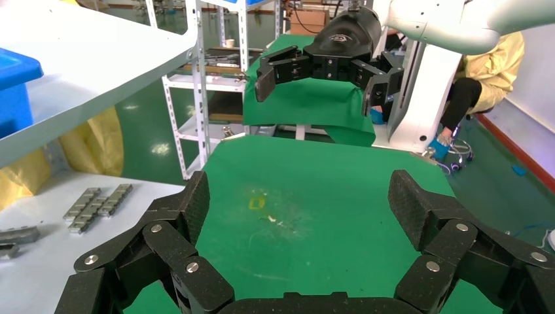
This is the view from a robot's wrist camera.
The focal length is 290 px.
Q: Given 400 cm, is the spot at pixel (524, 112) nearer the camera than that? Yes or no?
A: yes
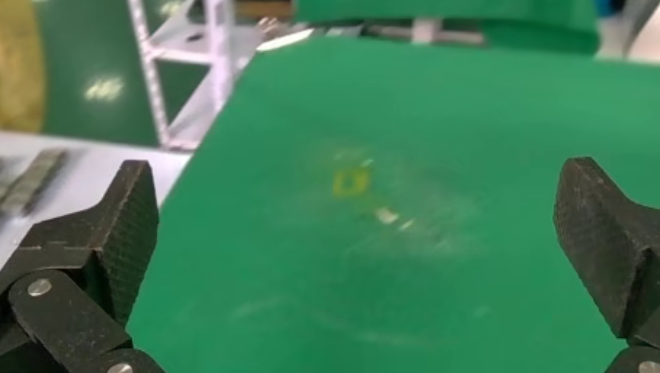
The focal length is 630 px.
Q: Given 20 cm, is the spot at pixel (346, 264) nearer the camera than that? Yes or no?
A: no
